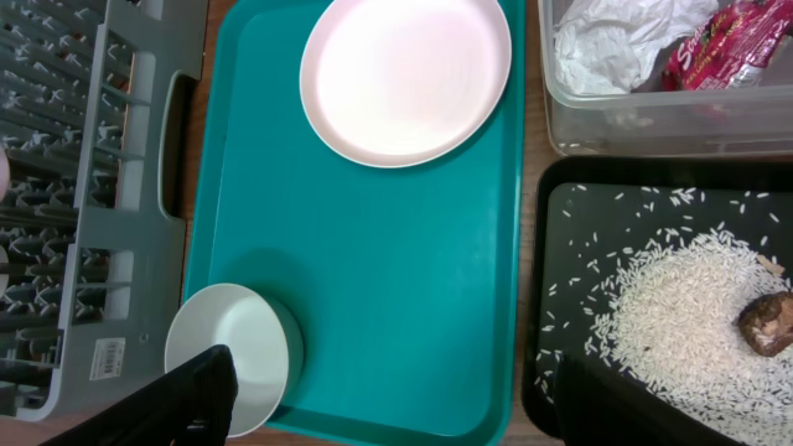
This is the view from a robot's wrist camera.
To aim the arm at the red wrapper at (722,57), jog it 0.226 m right and 0.060 m up.
To grasp the black tray at (725,177), the jaws have to slide right.
Along the tool axis, the black tray at (725,177) sits beyond the tool tip by 0.191 m.
